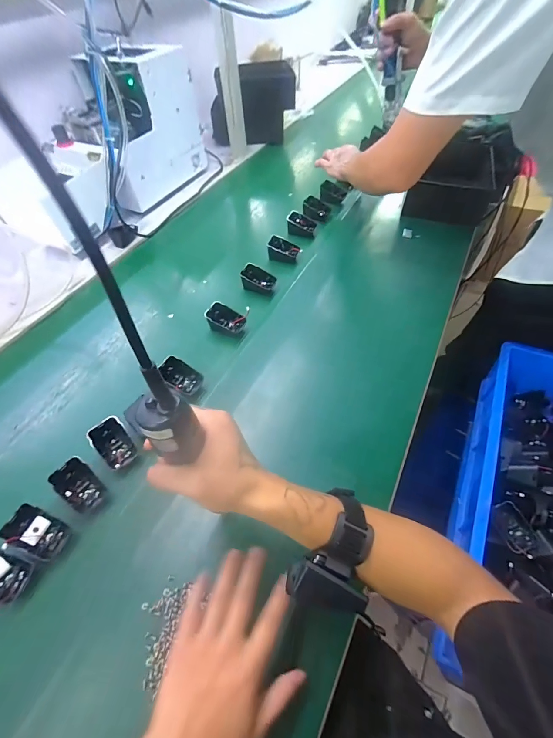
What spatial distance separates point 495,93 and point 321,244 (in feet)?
1.291

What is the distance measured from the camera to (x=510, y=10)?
39.3 centimetres

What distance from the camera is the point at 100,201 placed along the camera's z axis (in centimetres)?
73.8

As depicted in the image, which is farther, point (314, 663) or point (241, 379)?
point (241, 379)

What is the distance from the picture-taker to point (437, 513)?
86.3 centimetres

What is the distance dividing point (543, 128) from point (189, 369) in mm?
747

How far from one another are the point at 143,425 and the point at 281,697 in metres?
0.270

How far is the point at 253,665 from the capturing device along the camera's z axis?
0.948 feet

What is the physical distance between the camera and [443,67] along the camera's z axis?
452 mm

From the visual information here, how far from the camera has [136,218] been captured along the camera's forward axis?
844 mm

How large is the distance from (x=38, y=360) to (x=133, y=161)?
19.95 inches

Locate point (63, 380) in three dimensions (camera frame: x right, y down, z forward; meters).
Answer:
(-0.396, 0.022, 0.628)

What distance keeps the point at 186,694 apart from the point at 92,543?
449mm

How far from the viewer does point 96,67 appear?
611 mm

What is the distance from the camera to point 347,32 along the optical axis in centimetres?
134.2

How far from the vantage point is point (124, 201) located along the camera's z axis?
82.6 centimetres

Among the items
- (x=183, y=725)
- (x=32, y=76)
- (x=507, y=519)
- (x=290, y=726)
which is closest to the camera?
(x=183, y=725)

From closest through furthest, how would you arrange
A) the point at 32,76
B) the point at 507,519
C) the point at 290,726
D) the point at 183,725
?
the point at 183,725 → the point at 290,726 → the point at 507,519 → the point at 32,76

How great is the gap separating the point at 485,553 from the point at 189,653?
459 millimetres

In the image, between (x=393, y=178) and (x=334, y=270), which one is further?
(x=334, y=270)

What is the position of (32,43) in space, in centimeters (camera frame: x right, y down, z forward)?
(-51.7, -68.8, 71.6)

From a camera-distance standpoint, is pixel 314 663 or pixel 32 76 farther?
pixel 32 76

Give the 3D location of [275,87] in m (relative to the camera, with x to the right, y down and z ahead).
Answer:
(-0.002, -0.805, 0.969)
